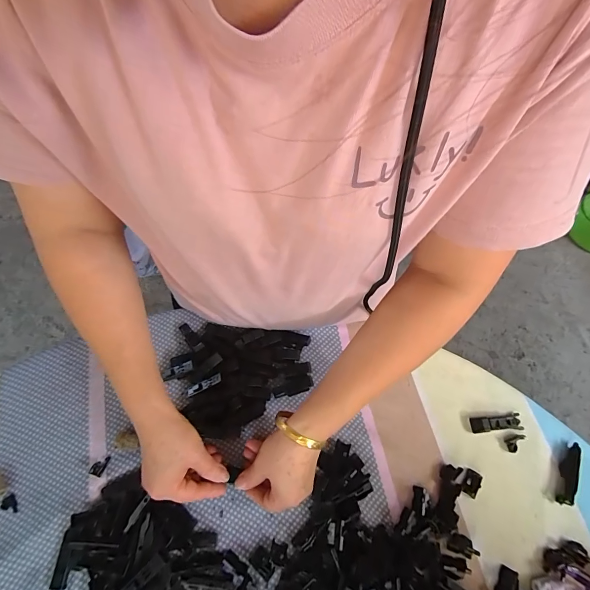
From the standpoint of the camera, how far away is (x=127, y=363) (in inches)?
13.04

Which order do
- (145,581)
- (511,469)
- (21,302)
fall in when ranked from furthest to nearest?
(21,302), (511,469), (145,581)

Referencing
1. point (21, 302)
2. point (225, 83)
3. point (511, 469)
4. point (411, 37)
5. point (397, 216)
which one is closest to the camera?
point (411, 37)

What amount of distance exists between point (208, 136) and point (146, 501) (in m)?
0.38

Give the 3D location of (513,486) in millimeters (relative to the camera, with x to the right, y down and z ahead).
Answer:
(260, 229, 413)

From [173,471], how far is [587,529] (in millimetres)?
473

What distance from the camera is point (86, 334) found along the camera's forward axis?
0.33m

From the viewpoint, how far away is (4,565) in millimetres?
357

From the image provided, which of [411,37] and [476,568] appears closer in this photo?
[411,37]

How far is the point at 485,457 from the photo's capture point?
422mm

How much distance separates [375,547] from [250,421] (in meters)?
0.19

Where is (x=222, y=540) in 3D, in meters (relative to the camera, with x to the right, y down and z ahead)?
(-0.079, 0.267, 0.376)

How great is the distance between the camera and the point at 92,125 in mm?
193

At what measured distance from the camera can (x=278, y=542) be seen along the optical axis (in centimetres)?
37.5

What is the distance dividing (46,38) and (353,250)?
0.648ft

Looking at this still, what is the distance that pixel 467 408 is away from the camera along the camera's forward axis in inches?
17.67

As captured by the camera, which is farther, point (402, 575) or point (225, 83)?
point (402, 575)

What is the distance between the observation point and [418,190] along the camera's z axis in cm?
20.4

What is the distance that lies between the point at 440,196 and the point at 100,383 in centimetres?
43.4

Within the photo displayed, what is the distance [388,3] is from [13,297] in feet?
5.33

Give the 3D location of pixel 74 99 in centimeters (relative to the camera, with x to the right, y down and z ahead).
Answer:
(-11.7, -10.4, 18.4)

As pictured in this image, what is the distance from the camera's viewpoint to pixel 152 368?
1.138 ft

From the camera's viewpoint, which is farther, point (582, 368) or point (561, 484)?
point (582, 368)
